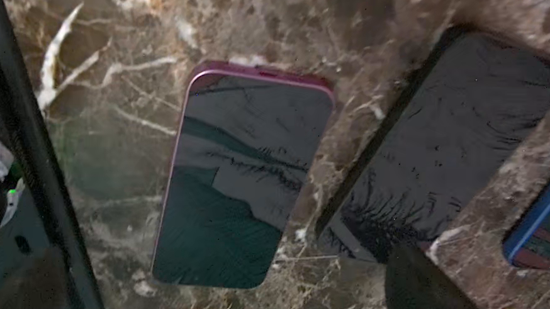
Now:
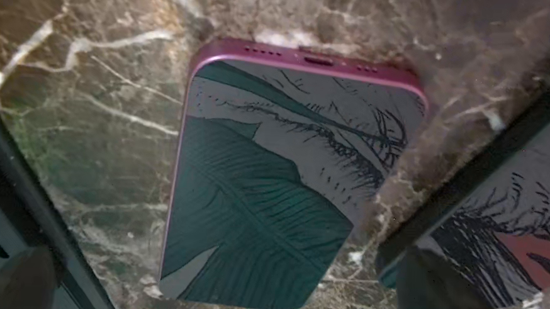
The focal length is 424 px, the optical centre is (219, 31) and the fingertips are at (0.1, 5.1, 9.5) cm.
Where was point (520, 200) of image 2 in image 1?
[401, 172]
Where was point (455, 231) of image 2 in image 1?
[362, 209]
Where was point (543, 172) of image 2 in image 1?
[411, 150]
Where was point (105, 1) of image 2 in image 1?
[136, 38]
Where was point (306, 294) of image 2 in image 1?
[265, 272]
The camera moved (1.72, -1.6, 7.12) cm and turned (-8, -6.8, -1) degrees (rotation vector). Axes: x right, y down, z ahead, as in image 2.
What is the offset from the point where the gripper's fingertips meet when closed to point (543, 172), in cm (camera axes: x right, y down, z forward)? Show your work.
In image 1: (411, 150)
Lens distortion: small
With the camera's turn undone = (411, 150) rotated by (8, 6.8, 1) degrees = (467, 97)
Disparity in x = 467 - 543 = -76 px
Pixels from centre = 467 - 219 = 248 px
Depth = (focal length * move right - pixels from centre * move ahead) / disparity = (424 * 1.72 - 248 * 7.12) / (-76) = (729.28 - 1765.76) / (-76) = -1036.48 / (-76) = 13.6 cm
Right of the camera ≈ 10.4 cm
Down from the camera ≈ 4.2 cm
From the fingertips = (right, down, depth) - fingertips = (10.4, 4.2, 13.6) - (0.1, 5.1, 9.5) = (10.3, -0.9, 4.1) cm
Between the fingers? no
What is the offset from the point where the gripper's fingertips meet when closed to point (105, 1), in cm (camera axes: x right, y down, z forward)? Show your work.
In image 1: (136, 38)
Lens distortion: small
With the camera's turn undone = (136, 38) rotated by (8, 6.8, 1) degrees = (187, -22)
Disparity in x = 187 - 105 = 82 px
Pixels from centre = 187 - 219 = -32 px
Depth = (focal length * move right - pixels from centre * move ahead) / disparity = (424 * 1.72 - (-32) * 7.12) / 82 = (729.28 - (-227.84)) / 82 = 957.12 / 82 = 11.7 cm
Right of the camera = (x - centre x) * depth / focal length = (105 - 219) * 11.7 / 424 = -3.1 cm
Down from the camera = (y - centre y) * depth / focal length = (1 - 31) * 11.7 / 424 = -0.8 cm
From the fingertips = (right, down, depth) - fingertips = (-3.1, -0.8, 11.7) - (0.1, 5.1, 9.5) = (-3.2, -5.9, 2.2) cm
Between the fingers? no
